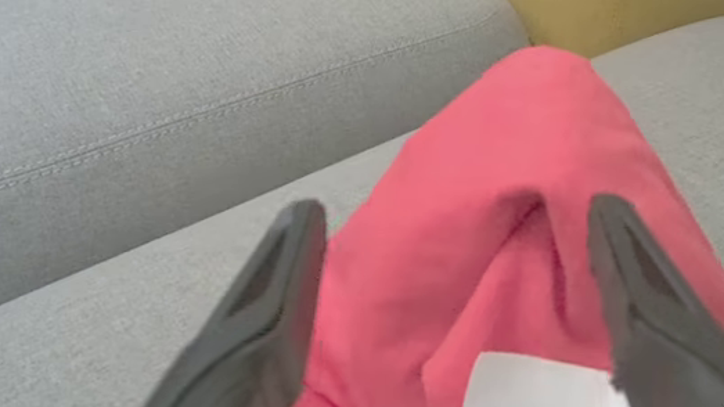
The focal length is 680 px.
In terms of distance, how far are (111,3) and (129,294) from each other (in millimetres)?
326

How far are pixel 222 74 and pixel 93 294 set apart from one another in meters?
0.234

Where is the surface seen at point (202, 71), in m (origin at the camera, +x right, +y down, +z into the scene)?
(-0.115, -0.098, 0.509)

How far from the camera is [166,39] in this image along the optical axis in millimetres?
527

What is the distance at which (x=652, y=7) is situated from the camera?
59.8cm

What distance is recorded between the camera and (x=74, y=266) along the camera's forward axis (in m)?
0.472

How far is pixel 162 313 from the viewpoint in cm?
30.3

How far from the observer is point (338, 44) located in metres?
0.543

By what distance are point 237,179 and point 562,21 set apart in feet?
1.167

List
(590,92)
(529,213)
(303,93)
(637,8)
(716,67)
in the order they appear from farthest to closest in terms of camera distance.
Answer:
(637,8) → (303,93) → (716,67) → (590,92) → (529,213)

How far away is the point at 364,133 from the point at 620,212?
0.462 m

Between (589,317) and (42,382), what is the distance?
22.1cm

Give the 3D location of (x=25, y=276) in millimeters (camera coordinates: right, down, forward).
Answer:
(-212, 45, 462)

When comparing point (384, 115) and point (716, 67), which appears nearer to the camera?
point (716, 67)

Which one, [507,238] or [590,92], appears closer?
[507,238]

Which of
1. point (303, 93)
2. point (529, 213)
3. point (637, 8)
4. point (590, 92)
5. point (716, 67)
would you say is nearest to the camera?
point (529, 213)

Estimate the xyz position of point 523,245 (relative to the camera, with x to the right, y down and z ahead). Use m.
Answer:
(0.035, 0.009, 0.144)

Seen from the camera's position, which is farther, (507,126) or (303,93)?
(303,93)

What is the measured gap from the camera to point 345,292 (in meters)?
0.187

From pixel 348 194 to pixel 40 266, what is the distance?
22.3 cm

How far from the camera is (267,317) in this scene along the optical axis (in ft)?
0.271

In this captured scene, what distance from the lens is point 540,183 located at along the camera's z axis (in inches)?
5.37

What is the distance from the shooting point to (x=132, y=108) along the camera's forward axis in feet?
1.598
